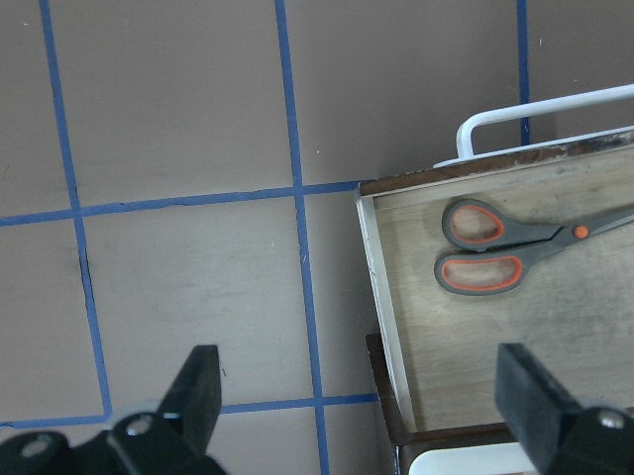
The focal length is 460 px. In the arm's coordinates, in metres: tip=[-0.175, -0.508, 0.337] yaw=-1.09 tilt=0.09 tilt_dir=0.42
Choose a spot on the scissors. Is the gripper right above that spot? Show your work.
Scissors: pixel (507, 246)
Spot straight below the gripper: (341, 234)
Error right in the image ~ 0.131 m
Error up in the image ~ 0.003 m
Image right, in the arm's axes = (cos(yaw), sin(yaw)) = (cos(-1.09), sin(-1.09)) = (0.462, -0.887)
Image up, in the arm's axes = (-sin(yaw), cos(yaw)) = (0.887, 0.462)
Move = error right * image right + error up * image up = 0.131 * (0.462, -0.887) + 0.003 * (0.887, 0.462) = (0.063, -0.115) m
New position = tip + move = (-0.175, -0.508) + (0.063, -0.115) = (-0.112, -0.623) m
Distance to move = sqrt(0.063**2 + (-0.115)**2) = 0.131 m
Lined up (within 0.02 m)? 0.131 >= 0.02, so no
